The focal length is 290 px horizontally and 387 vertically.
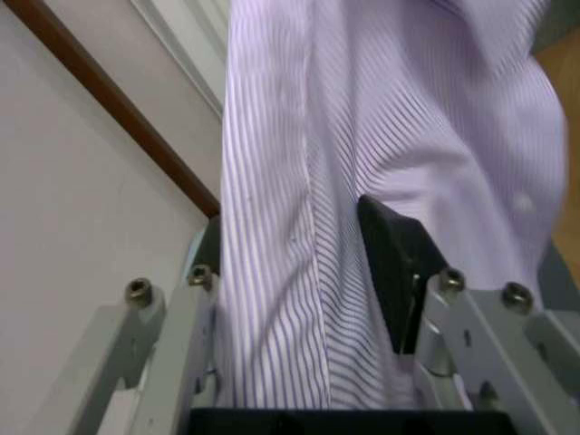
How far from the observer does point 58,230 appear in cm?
50.7

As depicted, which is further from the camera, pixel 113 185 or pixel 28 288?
pixel 113 185

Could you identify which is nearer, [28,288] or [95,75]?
[28,288]

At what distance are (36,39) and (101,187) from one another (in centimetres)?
24.0

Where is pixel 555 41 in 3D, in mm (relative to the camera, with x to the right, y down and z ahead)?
(1085, -543, 1180)

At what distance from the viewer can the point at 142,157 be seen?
721mm

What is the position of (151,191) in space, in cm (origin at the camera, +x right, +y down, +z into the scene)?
(-33.3, -5.1, 71.7)

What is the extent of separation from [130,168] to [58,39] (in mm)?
225

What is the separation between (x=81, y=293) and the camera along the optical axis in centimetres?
51.0

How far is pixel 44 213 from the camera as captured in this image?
1.625ft

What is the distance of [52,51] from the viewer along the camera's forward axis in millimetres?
585

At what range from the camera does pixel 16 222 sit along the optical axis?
0.456 metres

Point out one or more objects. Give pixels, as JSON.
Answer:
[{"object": "striped cloth", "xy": [299, 273]}]

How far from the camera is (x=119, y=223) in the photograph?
61.4 centimetres

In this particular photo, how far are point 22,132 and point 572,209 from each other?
1.417 meters

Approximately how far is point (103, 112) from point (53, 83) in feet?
0.327

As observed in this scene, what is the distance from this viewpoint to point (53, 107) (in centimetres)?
55.9
